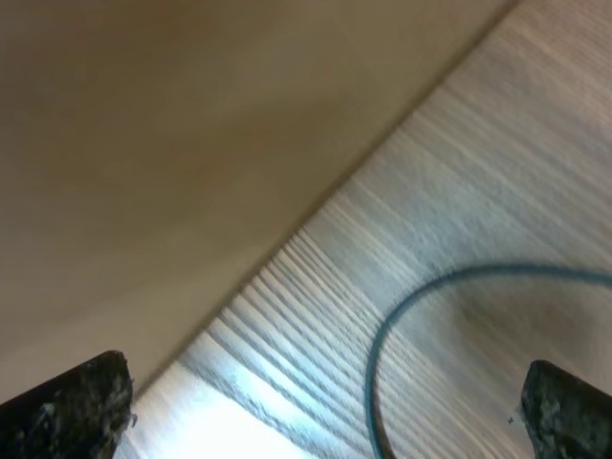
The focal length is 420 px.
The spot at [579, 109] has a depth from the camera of 169 millimetres.
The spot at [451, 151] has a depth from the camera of 186 millimetres.
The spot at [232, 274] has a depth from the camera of 210 millimetres.
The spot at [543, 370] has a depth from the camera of 84 millimetres.
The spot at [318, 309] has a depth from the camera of 200 millimetres.
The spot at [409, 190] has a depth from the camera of 191 millimetres.
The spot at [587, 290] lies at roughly 161 millimetres from the camera.
